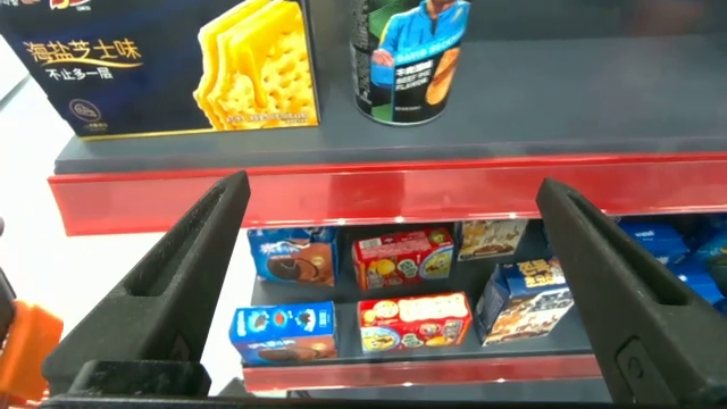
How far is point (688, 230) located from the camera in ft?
1.768

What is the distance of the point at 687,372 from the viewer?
66 mm

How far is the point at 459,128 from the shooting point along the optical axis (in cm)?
24.0

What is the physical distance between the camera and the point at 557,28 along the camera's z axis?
1.067 feet

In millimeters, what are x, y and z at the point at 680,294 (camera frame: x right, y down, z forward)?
(69, 18, 79)

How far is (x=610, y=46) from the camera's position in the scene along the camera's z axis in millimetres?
307

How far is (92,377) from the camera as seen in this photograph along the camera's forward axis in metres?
0.060

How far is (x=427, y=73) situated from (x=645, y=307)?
17.5cm

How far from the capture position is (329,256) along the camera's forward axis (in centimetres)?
54.7

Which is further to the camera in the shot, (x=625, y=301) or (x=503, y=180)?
(x=503, y=180)

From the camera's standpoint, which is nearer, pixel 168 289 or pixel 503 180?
pixel 168 289

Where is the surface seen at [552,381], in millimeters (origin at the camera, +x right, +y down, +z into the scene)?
(276, 250, 536)

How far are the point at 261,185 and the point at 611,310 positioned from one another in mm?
192

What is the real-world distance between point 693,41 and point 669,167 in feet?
0.572

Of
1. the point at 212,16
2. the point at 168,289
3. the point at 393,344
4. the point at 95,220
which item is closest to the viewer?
the point at 168,289

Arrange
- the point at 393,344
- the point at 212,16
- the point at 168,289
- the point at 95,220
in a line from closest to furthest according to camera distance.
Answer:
the point at 168,289, the point at 212,16, the point at 95,220, the point at 393,344

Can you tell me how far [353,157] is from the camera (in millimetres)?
231

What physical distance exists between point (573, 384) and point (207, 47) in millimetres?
628

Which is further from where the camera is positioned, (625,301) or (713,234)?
(713,234)

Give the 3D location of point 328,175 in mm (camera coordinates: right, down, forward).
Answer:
(-21, -21, 228)

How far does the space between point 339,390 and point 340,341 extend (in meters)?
0.081

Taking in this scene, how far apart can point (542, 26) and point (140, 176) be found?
0.346m

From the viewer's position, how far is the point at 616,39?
0.317 m
